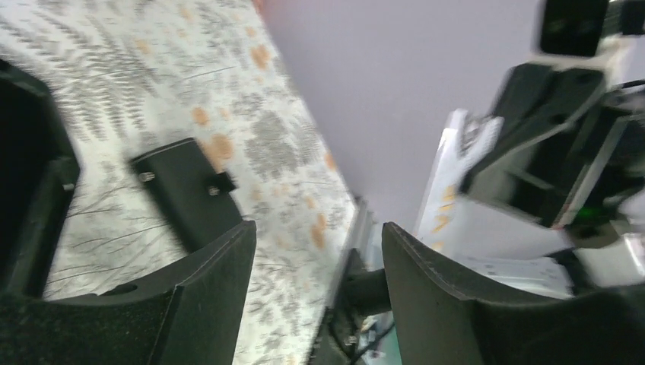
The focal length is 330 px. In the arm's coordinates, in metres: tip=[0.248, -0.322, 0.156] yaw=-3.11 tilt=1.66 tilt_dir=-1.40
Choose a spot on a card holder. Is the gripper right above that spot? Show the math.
Card holder: pixel (189, 189)
Going straight down, the gripper lands at: (112, 310)
Gap right in the image ≈ 0.001 m
Gap up in the image ≈ 0.104 m
Image right, in the arm's axes = (cos(yaw), sin(yaw)) = (cos(-3.11), sin(-3.11)) = (-1.000, -0.032)
Image up, in the arm's axes = (-sin(yaw), cos(yaw)) = (0.032, -1.000)
Move = gap right × image right + gap up × image up = 0.001 × (-1.000, -0.032) + 0.104 × (0.032, -1.000) = (0.002, -0.104) m
New position = tip + move = (0.248, -0.322) + (0.002, -0.104) = (0.250, -0.426) m
Distance to move = √(0.002² + (-0.104)²) = 0.104 m
Lined up (within 0.02 m)? 0.104 ≥ 0.02, so no
